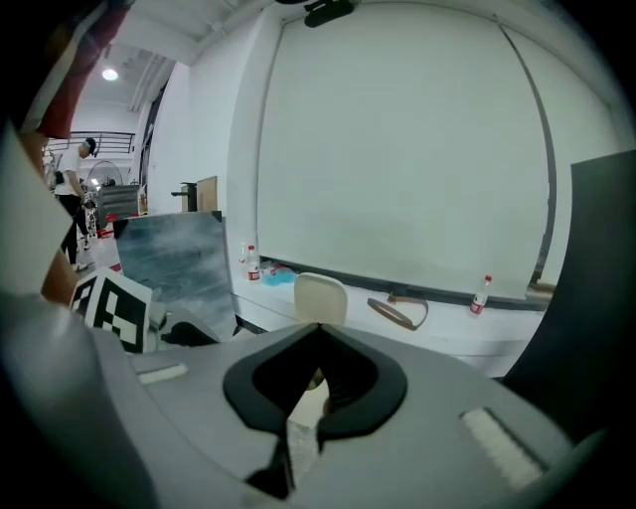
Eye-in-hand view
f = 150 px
What is the depth value of pixel 196,143? Tell me briefly. Pixel 196,143 lies at roughly 723 millimeters from the camera.
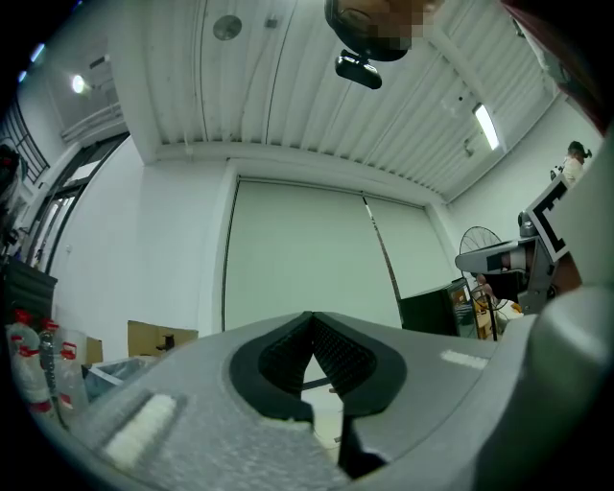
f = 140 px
What is the depth value of pixel 226,193? Tell me briefly. Pixel 226,193 lies at roughly 1196 millimeters from the camera.
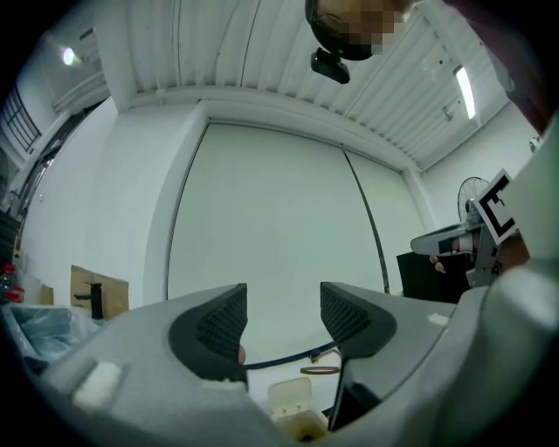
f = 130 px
What is the depth value of pixel 338,164? Tell me briefly. Pixel 338,164 lies at roughly 1432 millimeters from the camera.
